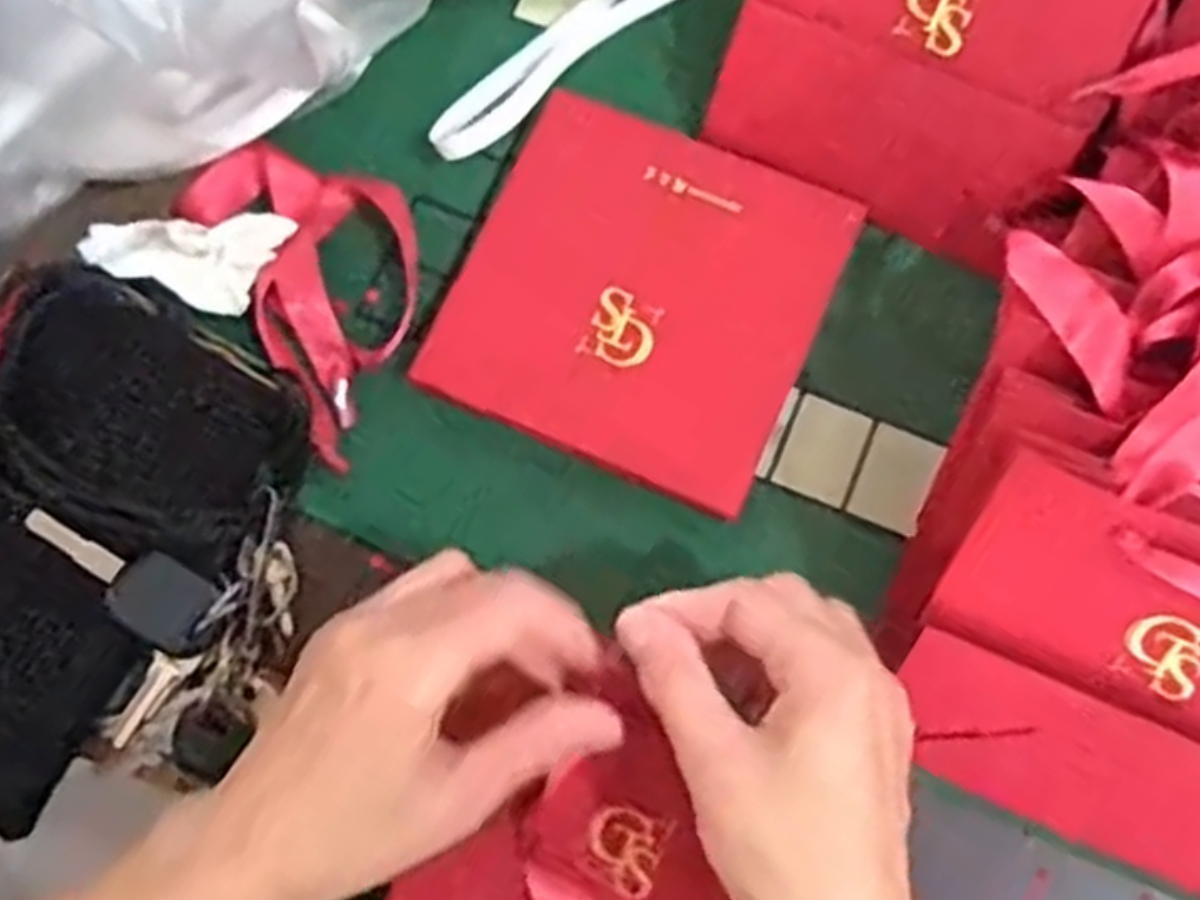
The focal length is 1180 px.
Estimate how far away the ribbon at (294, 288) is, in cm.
48.4
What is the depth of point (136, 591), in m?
0.43
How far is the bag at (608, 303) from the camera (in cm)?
48.0
